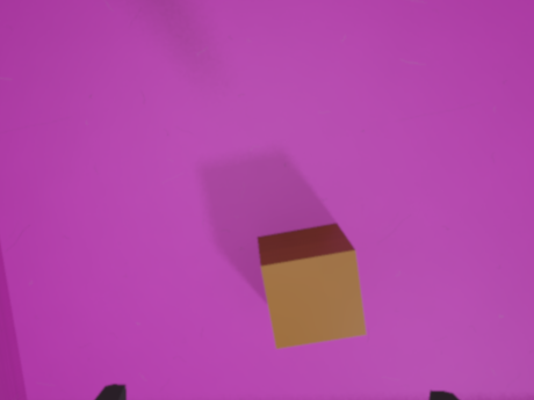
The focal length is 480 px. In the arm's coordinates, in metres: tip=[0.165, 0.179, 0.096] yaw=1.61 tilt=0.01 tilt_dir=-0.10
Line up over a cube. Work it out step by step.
Cube: pixel (311, 285)
Spot straight below the gripper: (262, 271)
Error right in the picture ≈ 0.014 m
Error up in the picture ≈ 0.008 m (measured in the arm's xy plane; from this camera angle, the point appears below the landing spot)
Picture right, in the arm's axes = (cos(yaw), sin(yaw)) = (cos(1.61), sin(1.61)) = (-0.039, 0.999)
Picture up, in the arm's axes = (-sin(yaw), cos(yaw)) = (-0.999, -0.039)
Move = error right · picture right + error up · picture up = 0.014 · (-0.039, 0.999) + 0.008 · (-0.999, -0.039) = (-0.009, 0.014) m
Goal = tip + move = (0.165, 0.179) + (-0.009, 0.014) = (0.156, 0.193) m
Distance to move = √((-0.009)² + 0.014²) = 0.017 m
Lined up before the move (within 0.02 m)? 0.017 < 0.02, so yes
